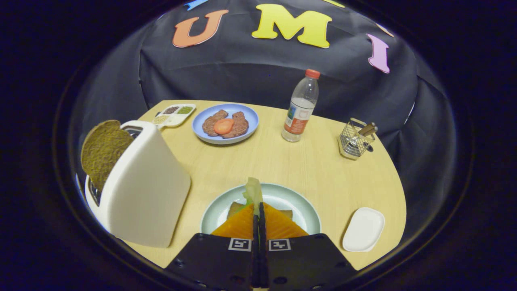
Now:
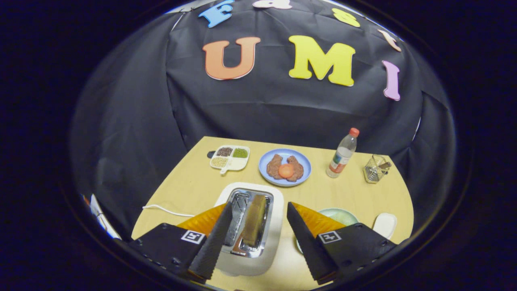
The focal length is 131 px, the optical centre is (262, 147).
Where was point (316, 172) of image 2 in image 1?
[267, 132]
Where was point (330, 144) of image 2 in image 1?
hidden
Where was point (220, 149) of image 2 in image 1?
[168, 108]
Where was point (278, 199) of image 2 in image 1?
[143, 135]
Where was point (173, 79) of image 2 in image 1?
[145, 53]
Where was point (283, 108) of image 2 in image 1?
[242, 67]
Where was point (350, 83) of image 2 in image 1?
[325, 45]
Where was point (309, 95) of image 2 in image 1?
[273, 53]
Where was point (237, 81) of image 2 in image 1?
[199, 47]
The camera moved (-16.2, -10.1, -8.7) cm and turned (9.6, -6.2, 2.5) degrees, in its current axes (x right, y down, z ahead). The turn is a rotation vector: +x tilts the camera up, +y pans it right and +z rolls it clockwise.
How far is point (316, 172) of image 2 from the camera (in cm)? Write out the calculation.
Same point in image 1: (267, 132)
Lens distortion: too large to triangulate
Estimated depth ≈ 48.6 cm
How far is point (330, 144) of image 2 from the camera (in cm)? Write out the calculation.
Same point in image 1: hidden, so can't triangulate
Estimated depth ≈ 72.2 cm
